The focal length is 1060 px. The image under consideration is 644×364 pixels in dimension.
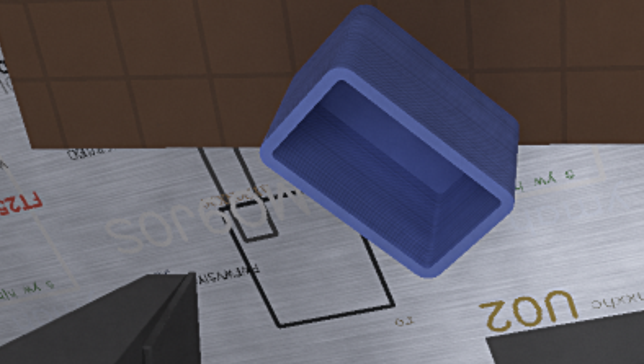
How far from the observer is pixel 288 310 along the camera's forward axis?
0.580 m

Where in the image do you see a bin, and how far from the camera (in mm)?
[384, 155], 505 mm

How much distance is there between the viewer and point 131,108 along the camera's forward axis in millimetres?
524

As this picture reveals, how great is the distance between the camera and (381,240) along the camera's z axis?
1.511 ft

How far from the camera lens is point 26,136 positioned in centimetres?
54.8

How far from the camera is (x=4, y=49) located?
1.704 ft

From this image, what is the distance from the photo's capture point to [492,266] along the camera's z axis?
537 millimetres

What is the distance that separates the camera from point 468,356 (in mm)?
573
